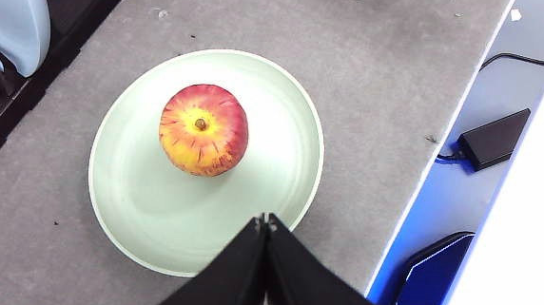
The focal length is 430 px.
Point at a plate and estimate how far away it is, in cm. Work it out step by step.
Position in the image: (167, 217)
Edges: (94, 208), (313, 105)
Apparent size = √((313 - 94)² + (208 - 105)²) = 242 px
Real size ≈ 19.8 cm
Distance from the camera = focal length × real size / apparent size = 430 × 19.8 / 242 = 35.2 cm
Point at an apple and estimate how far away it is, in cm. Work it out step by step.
Position in the image: (204, 135)
Edges: (203, 84), (203, 175)
Apparent size = 175 - 84 = 91 px
Real size ≈ 7.4 cm
Distance from the camera = focal length × real size / apparent size = 430 × 7.4 / 91 = 35.0 cm
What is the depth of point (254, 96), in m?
0.394
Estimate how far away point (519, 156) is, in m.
0.338
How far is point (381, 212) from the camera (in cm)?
33.9
